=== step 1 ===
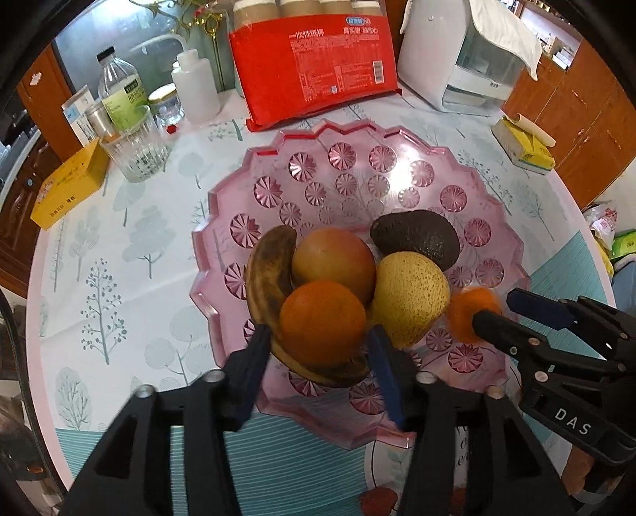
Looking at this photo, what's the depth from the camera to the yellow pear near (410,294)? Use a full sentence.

From the viewpoint of this photo, the yellow pear near (410,294) is 14 cm away.

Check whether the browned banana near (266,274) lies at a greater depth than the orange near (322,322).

Yes

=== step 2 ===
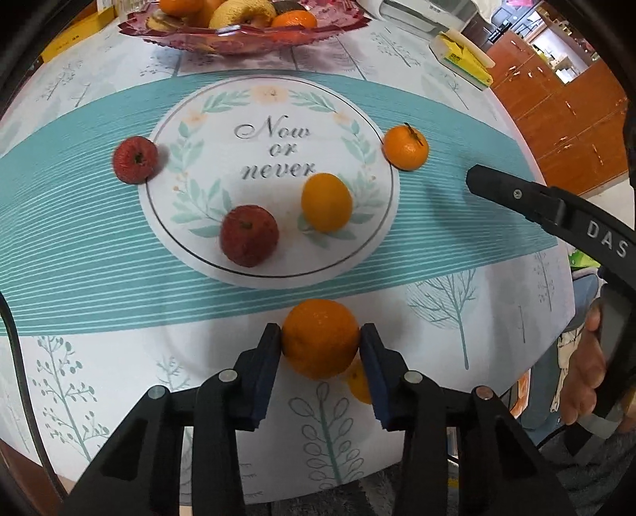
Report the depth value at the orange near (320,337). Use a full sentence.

From where the picture was taken, the orange near (320,337) is about 11 cm away.

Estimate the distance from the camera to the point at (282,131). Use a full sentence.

The z-distance from the camera to the point at (282,131) is 17 cm.

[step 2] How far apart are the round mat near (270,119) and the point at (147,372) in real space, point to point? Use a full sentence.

The round mat near (270,119) and the point at (147,372) sit about 20 cm from each other.

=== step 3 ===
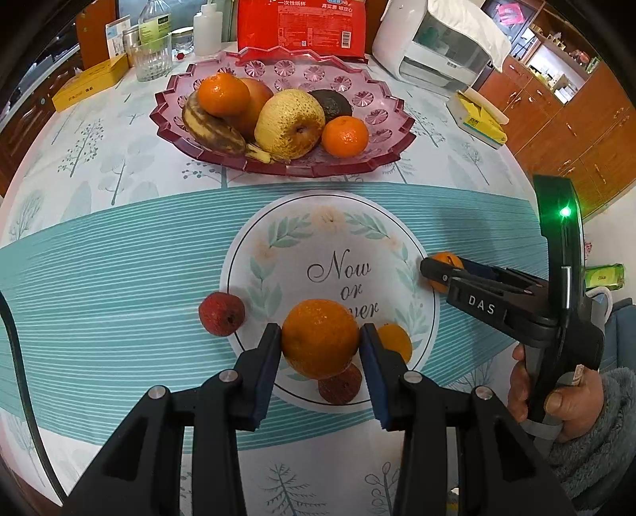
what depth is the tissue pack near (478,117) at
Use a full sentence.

Looking through the camera, the tissue pack near (478,117) is about 36 cm away.

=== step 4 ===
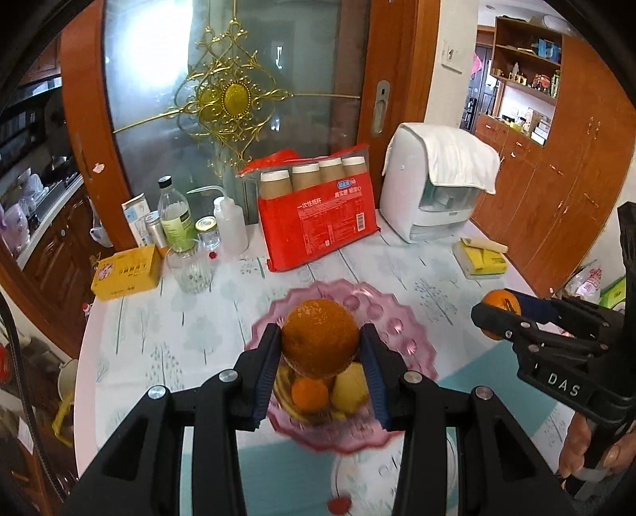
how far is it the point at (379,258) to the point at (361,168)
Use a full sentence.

The direct distance between the point at (379,258) and the point at (361,168) works out to 21 cm.

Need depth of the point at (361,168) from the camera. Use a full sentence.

Seen from the camera, the point at (361,168) lies at a depth of 51 cm.

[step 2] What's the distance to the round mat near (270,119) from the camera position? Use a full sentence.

The round mat near (270,119) sits 17 cm from the camera.

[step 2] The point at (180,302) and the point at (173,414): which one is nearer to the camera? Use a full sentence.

Out of the point at (180,302) and the point at (173,414), closest to the camera is the point at (173,414).

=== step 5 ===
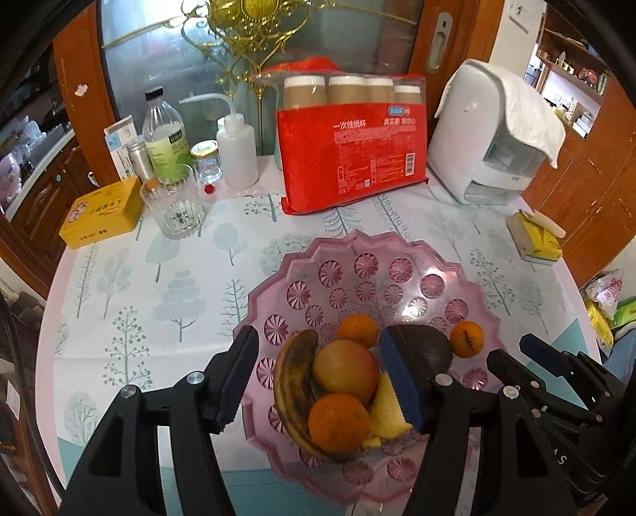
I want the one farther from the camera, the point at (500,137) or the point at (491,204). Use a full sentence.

Between the point at (500,137) and the point at (491,204), the one lying at greater depth is the point at (491,204).

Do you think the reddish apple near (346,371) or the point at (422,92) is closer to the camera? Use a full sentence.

Of the reddish apple near (346,371) and the point at (422,92), the lower depth value goes to the reddish apple near (346,371).

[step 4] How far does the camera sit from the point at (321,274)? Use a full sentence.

The point at (321,274) sits 52 cm from the camera.

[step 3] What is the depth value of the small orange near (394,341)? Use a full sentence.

The depth of the small orange near (394,341) is 17 cm.

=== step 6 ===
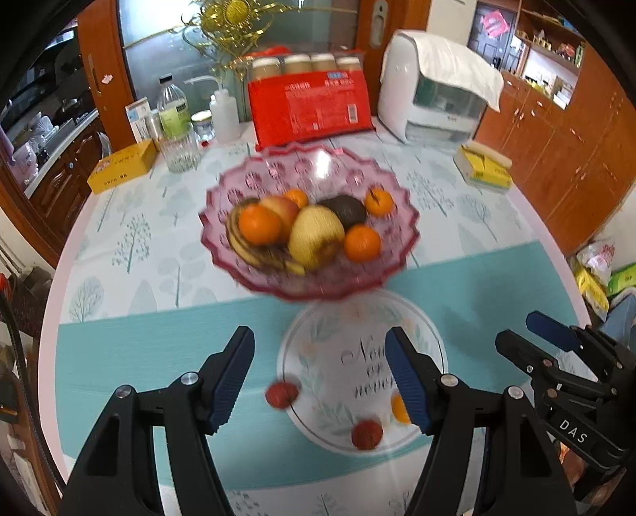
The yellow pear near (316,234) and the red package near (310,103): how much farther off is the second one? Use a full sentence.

From the camera, the red package near (310,103) is more distant than the yellow pear near (316,234) by 15 cm.

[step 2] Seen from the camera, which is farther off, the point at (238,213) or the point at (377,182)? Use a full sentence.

Ranking the point at (238,213) and the point at (377,182) by depth, the farther comes out as the point at (377,182).

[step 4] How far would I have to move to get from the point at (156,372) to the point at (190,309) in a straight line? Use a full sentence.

The point at (156,372) and the point at (190,309) are 15 cm apart.

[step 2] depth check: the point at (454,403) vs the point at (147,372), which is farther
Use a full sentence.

Comparing the point at (147,372) and the point at (454,403), the more distant object is the point at (147,372).

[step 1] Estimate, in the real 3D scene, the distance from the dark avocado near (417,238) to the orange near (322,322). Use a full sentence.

distance from the dark avocado near (417,238) to the orange near (322,322) is roughly 11 cm

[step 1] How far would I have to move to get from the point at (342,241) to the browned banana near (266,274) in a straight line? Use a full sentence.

The vector from the point at (342,241) to the browned banana near (266,274) has a length of 5 cm.

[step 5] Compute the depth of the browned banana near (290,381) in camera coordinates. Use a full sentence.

Measured from the camera, the browned banana near (290,381) is 18 cm away.

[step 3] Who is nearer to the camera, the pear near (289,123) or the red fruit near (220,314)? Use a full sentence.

The pear near (289,123) and the red fruit near (220,314) differ in depth, and the closer of them is the red fruit.

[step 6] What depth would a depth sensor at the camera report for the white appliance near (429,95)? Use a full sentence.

The distance between the lens and the white appliance near (429,95) is 40 cm.

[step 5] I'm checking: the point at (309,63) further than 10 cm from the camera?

Yes

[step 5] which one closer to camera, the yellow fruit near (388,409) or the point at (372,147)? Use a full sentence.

Of the yellow fruit near (388,409) and the point at (372,147), the lower depth value goes to the yellow fruit near (388,409).

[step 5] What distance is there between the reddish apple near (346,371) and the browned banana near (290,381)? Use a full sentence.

The reddish apple near (346,371) and the browned banana near (290,381) sit about 4 cm from each other.

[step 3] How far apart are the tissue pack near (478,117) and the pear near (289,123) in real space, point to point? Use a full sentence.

The distance of the tissue pack near (478,117) from the pear near (289,123) is about 45 cm.

